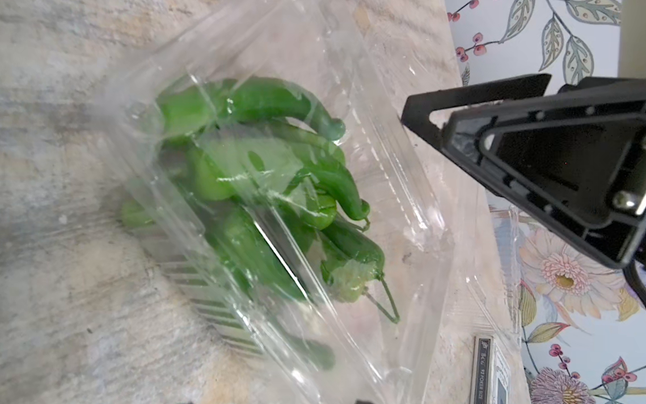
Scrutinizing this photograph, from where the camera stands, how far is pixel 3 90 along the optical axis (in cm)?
11.8

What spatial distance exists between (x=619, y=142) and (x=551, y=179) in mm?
28

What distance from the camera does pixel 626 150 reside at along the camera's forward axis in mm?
151

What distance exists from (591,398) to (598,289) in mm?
162

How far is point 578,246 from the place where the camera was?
159 millimetres

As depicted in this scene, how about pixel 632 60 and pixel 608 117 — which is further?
pixel 632 60

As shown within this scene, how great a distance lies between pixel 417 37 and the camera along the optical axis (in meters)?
0.470

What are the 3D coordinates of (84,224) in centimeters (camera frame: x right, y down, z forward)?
(-8.9, 0.8, 13.2)

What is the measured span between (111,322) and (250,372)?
0.250 feet

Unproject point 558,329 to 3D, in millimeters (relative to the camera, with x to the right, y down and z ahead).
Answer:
(362, 188, 643)

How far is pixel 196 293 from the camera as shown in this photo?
0.536 feet

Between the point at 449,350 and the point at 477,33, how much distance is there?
48.4cm

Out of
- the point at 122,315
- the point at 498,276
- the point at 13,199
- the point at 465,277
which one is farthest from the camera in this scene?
the point at 498,276

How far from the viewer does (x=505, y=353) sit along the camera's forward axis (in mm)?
541

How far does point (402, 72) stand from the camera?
16.32 inches

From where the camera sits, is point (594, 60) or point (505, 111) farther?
point (594, 60)

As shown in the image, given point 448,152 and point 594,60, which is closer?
point 448,152

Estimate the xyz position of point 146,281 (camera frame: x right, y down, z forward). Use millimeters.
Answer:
(-73, 31, 148)

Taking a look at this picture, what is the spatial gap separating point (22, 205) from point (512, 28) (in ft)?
2.244

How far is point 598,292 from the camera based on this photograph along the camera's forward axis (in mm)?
610

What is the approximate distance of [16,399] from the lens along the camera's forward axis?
107 mm

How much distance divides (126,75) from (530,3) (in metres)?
0.636

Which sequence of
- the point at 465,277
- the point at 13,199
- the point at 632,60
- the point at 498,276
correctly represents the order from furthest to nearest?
the point at 498,276, the point at 465,277, the point at 632,60, the point at 13,199
